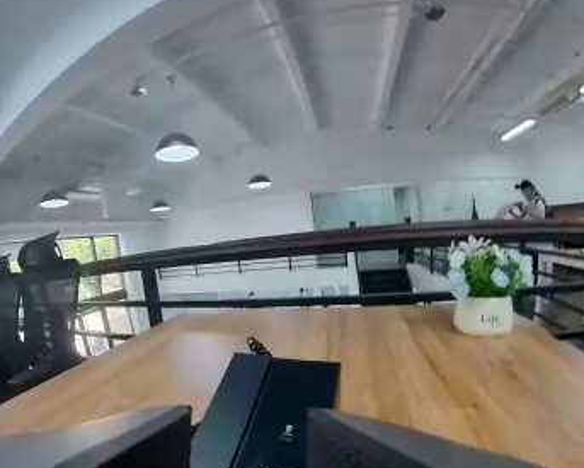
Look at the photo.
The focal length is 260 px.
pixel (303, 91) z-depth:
442.3 cm
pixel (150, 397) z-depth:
31.6 cm
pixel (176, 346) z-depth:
52.4 cm
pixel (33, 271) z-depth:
90.5 cm
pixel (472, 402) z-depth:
27.2 cm
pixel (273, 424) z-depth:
18.3 cm
